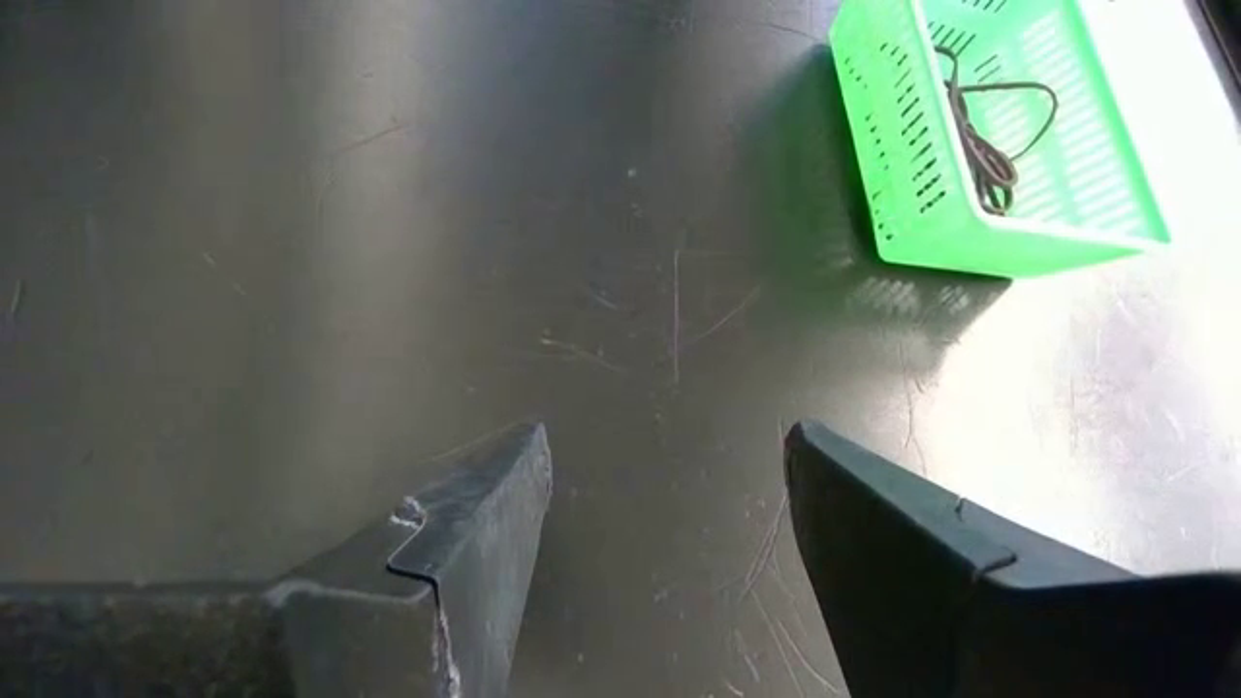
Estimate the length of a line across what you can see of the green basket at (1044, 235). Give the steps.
Physical size: about 11.4 cm
Edges: (858, 157), (1114, 99)
Apparent size = sqrt((1114 - 858)^2 + (157 - 99)^2) = 262 px
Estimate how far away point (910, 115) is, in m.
0.245
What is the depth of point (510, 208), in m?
0.214
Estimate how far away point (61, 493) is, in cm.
15.0
